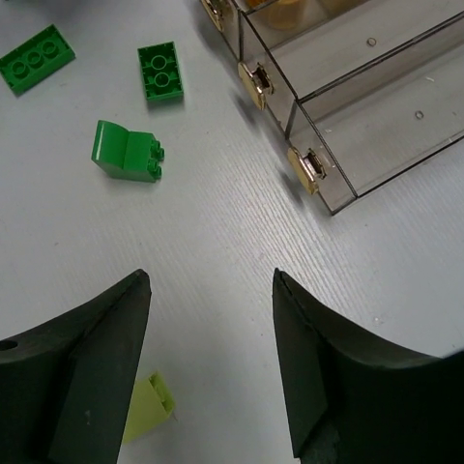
If the items were numbered upward starting from the bottom of the picture, which of the bright green lego seen at column 130, row 155 or the green brick seen at column 44, row 53 gets the larger number? Answer: the green brick
If the wrist camera rolled 180 degrees about its lens axis, on which side of the green brick seen at column 44, row 53 would the bright green lego seen at column 130, row 155 appear, left or right? Answer: left
Suppose a haze effect is added that grows stronger toward the top of the picture; which of the bright green lego seen at column 130, row 155 or the green brick seen at column 44, row 53 looks hazier? Answer: the green brick
Which way could the green brick seen at column 44, row 53 slide in the image and risk hitting the bright green lego seen at column 130, row 155, left or right? Answer: right
